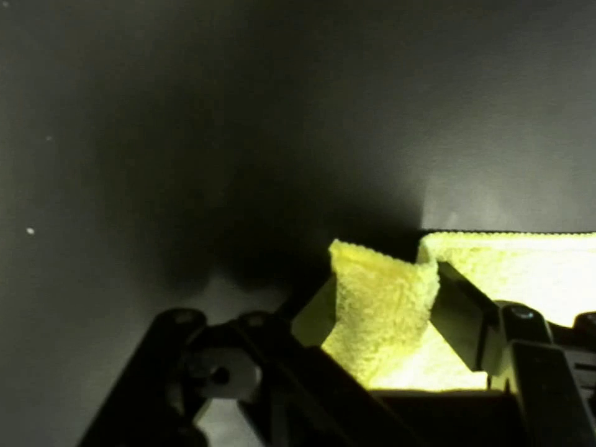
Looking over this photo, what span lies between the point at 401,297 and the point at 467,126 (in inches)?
2.52

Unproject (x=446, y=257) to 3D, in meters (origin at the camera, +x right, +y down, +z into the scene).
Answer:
(0.054, 0.012, 0.166)

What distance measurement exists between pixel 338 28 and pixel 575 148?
101 millimetres

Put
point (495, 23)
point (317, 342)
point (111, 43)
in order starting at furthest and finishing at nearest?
point (495, 23) → point (111, 43) → point (317, 342)

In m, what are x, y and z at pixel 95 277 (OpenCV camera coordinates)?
(-0.066, 0.017, 0.147)

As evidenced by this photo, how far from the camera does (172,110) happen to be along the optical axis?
137mm

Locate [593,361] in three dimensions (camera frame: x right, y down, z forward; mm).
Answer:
(71, 33, 110)

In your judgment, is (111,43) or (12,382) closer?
(111,43)

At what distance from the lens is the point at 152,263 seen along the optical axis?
0.149 meters

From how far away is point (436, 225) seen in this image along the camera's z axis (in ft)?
0.550

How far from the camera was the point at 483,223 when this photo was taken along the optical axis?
6.76 inches

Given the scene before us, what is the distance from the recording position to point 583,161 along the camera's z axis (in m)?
0.173

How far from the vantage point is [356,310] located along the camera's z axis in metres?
0.154

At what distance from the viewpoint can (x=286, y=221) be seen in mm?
155

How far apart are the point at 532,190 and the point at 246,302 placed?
4.51 inches

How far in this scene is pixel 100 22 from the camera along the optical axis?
126mm

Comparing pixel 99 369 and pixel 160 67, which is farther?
pixel 99 369

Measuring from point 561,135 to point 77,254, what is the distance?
6.81 inches

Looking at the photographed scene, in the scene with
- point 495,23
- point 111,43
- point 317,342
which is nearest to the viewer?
point 317,342

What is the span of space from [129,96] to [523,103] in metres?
0.132

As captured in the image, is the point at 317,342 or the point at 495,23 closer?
the point at 317,342

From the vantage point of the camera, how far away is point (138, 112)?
135 millimetres
